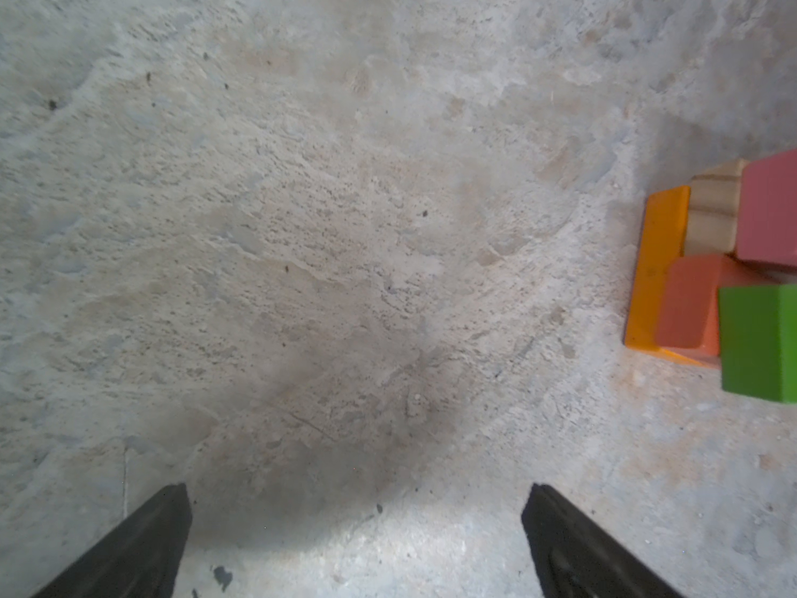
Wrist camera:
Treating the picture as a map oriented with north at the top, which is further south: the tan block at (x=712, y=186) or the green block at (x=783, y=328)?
the green block
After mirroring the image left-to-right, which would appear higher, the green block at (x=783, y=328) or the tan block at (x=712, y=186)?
the tan block
